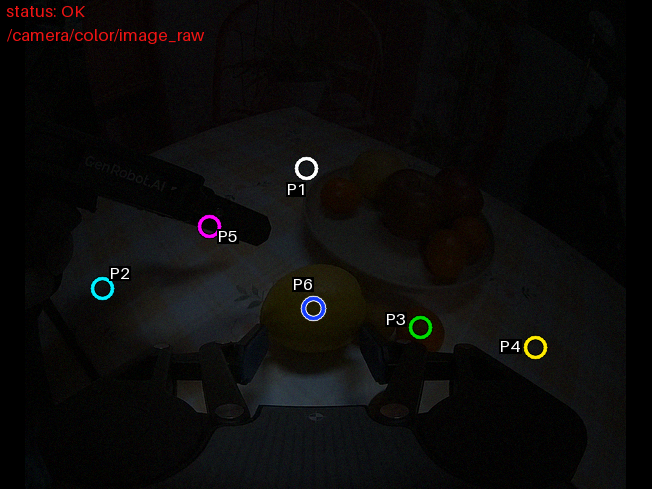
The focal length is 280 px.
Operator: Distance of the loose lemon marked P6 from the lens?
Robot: about 13.1 centimeters
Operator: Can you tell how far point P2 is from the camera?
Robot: about 21.3 centimeters
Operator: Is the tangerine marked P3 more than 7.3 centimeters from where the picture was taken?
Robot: yes
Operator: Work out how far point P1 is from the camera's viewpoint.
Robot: about 36.6 centimeters
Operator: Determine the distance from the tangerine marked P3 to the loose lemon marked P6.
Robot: about 8.0 centimeters
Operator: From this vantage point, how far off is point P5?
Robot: about 14.1 centimeters
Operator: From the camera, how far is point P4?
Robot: about 18.0 centimeters
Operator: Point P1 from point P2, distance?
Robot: about 29.0 centimeters
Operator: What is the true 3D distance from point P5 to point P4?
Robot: about 27.0 centimeters
